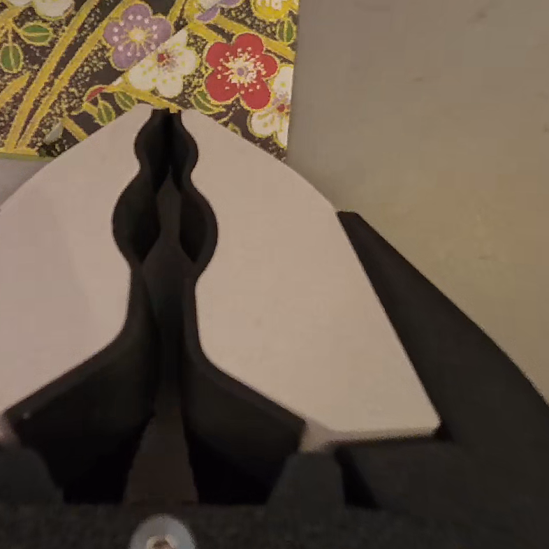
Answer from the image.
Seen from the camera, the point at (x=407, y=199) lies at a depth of 6 inches.
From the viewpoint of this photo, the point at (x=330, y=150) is 6 inches away.
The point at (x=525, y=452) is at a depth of 3 inches.
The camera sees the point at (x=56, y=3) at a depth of 5 inches.
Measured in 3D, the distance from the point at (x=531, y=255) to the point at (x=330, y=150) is 2 inches.
